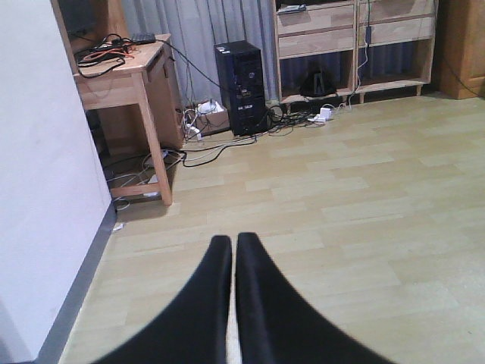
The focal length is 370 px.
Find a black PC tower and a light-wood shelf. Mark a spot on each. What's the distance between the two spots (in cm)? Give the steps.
Black PC tower: at (242, 86), depth ≈ 256.8 cm
Light-wood shelf: at (352, 45), depth ≈ 278.7 cm
Gap in the image plane ≈ 88.9 cm
Depth gap = 278.7 − 256.8 = 21.9 cm
Straight-line distance = √(gap in the image plane² + depth gap²) = √(88.9² + 21.9²) = 91.6 cm
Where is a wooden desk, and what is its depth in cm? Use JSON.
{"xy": [121, 72], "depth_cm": 167.9}
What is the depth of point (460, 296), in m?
1.218
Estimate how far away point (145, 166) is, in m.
2.430
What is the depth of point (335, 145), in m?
2.378
